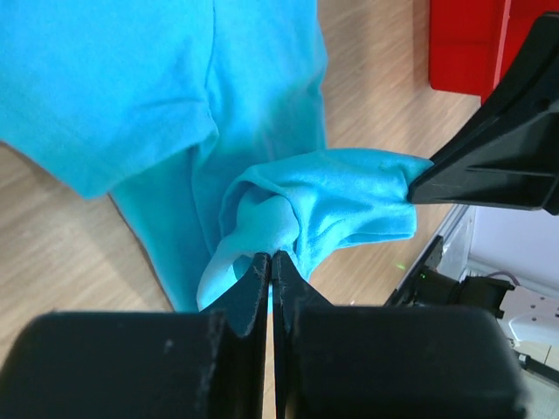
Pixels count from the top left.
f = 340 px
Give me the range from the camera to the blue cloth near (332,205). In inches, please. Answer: Roughly 7.6 inches.
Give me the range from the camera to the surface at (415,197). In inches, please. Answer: Roughly 8.2 inches.
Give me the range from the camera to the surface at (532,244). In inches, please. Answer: Roughly 29.6 inches.
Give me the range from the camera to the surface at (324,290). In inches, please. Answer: Roughly 14.9 inches.
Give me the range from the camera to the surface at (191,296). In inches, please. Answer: Roughly 8.7 inches.
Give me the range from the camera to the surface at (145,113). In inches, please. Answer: Roughly 6.6 inches.
